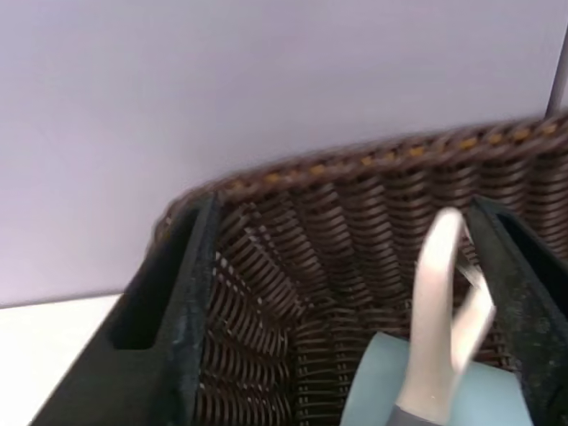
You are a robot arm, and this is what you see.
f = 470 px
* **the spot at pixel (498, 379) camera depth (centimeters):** 16.0
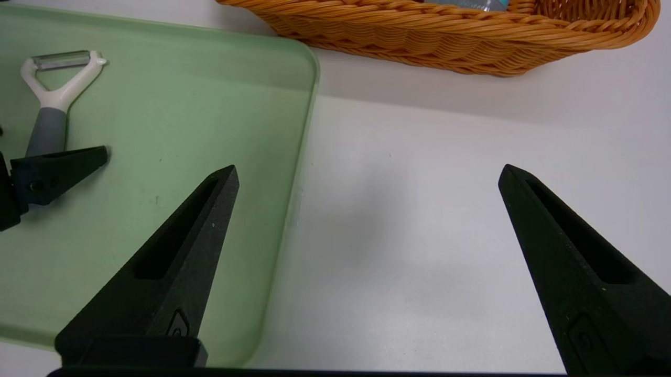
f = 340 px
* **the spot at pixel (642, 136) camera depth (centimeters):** 27.4
